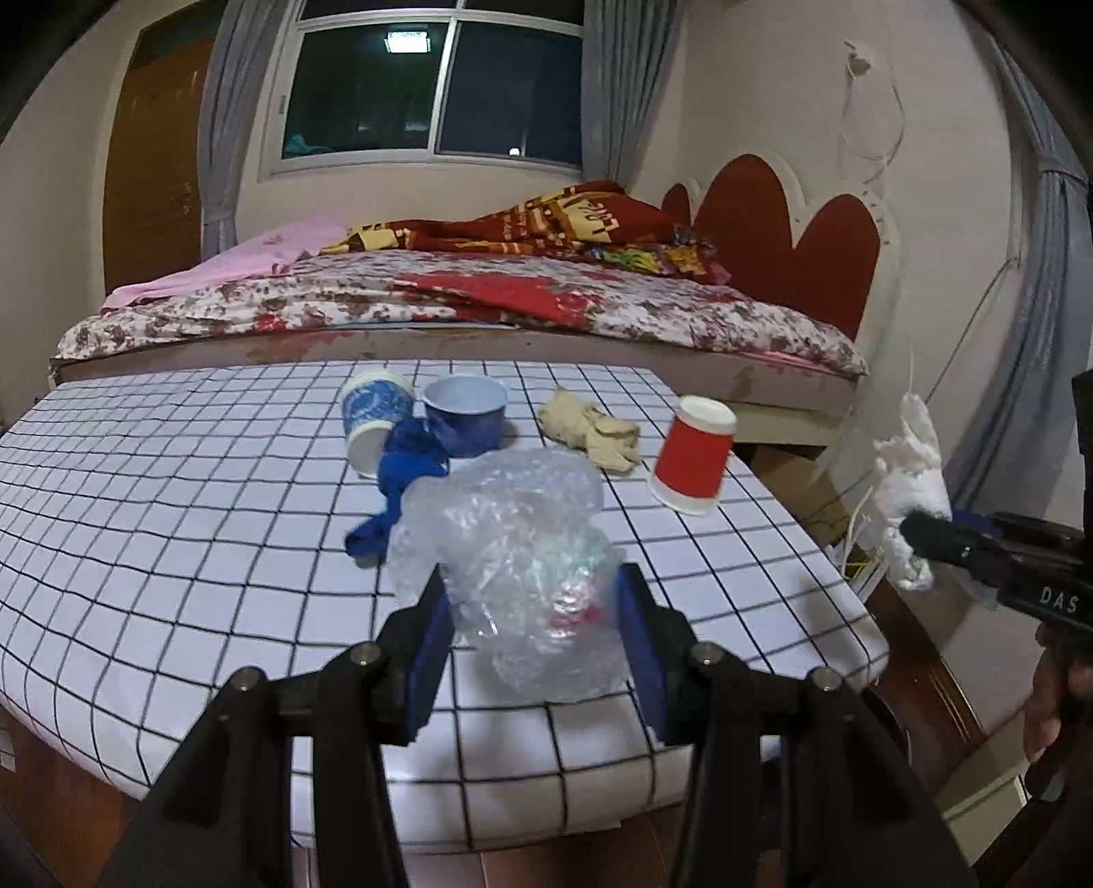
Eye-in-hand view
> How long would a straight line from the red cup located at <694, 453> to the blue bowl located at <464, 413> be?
7.4 inches.
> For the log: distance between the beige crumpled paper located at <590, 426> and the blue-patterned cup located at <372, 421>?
7.6 inches.
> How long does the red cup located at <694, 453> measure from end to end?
3.9 inches.
